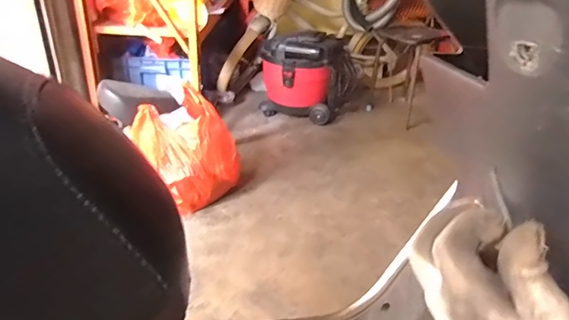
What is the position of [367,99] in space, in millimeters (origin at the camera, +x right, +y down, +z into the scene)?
(435, -316, 2296)

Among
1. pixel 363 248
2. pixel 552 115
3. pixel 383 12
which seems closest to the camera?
pixel 552 115

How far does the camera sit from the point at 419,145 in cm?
180.0

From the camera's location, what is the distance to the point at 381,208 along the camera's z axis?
4.774ft

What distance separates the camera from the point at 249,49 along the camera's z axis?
2.177 m

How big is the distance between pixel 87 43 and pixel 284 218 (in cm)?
94.8

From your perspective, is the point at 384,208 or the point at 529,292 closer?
the point at 529,292

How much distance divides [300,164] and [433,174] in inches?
19.21

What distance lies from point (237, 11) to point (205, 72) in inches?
25.82

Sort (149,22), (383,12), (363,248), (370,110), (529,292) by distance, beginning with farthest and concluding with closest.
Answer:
(370,110) > (383,12) > (149,22) > (363,248) > (529,292)

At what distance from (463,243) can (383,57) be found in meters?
2.192

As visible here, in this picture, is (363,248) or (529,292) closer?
(529,292)

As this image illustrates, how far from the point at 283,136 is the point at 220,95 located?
467mm

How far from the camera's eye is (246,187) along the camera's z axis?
5.050ft

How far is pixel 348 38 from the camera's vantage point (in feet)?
7.847

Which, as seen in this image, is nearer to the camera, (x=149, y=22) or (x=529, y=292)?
(x=529, y=292)

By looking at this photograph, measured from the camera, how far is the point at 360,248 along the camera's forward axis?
1.252 meters

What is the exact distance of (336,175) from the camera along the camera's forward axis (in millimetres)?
1647

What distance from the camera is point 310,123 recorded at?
6.519ft

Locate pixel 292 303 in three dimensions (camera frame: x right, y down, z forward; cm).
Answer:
(1.9, 34.8, 108.2)

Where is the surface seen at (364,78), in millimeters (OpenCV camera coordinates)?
(434, -443, 2377)

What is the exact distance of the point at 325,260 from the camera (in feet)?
4.042

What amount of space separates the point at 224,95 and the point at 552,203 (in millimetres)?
1917
